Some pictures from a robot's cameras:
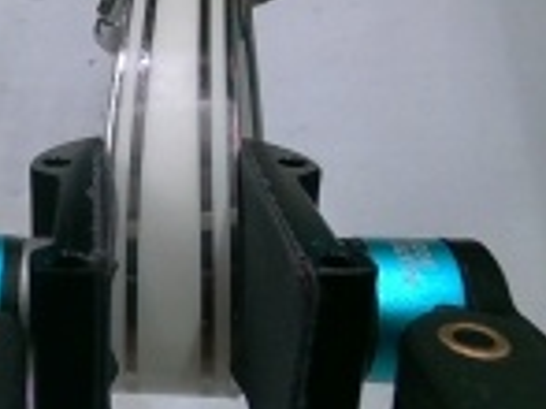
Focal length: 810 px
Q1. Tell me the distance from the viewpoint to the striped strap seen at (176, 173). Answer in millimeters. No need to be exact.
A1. 89

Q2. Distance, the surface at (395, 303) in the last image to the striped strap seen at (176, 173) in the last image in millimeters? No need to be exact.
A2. 27

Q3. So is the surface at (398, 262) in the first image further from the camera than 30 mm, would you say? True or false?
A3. True.

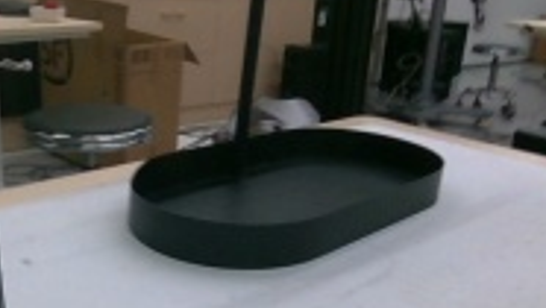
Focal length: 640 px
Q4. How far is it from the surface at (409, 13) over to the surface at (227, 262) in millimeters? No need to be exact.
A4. 3625

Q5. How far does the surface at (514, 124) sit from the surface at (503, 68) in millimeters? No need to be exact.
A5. 570

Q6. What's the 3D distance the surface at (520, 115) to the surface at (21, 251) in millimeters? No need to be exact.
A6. 3802

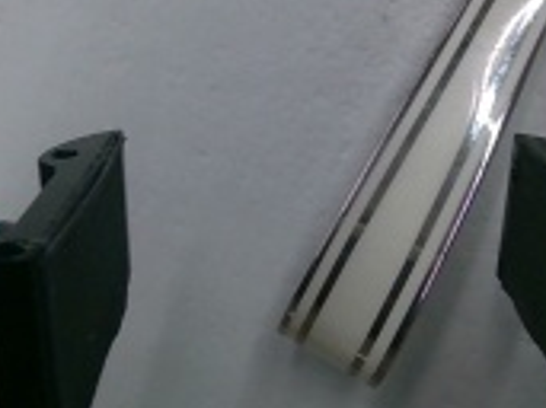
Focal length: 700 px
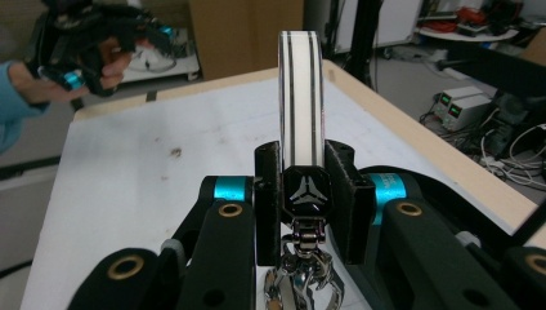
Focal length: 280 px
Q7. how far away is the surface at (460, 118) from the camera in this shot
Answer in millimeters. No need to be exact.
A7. 1499

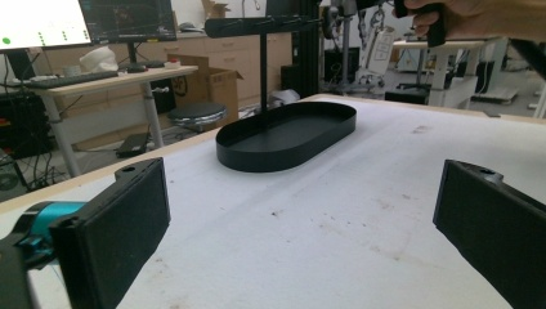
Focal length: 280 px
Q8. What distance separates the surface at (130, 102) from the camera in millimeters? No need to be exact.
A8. 1885

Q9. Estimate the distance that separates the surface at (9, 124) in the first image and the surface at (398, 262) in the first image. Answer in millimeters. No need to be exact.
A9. 235

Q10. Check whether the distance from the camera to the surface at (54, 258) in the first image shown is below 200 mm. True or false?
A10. True.

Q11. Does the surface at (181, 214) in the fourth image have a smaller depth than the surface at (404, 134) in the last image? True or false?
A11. True.

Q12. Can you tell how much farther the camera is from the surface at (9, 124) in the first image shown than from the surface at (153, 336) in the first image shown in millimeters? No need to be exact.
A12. 194

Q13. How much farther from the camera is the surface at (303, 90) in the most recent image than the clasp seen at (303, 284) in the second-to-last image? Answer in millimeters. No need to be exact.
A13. 2739

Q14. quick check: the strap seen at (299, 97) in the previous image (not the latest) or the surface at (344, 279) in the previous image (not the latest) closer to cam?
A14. strap seen at (299, 97) in the previous image (not the latest)

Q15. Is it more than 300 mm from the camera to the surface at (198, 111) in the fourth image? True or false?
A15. True.

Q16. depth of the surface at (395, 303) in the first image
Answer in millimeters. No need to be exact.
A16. 77

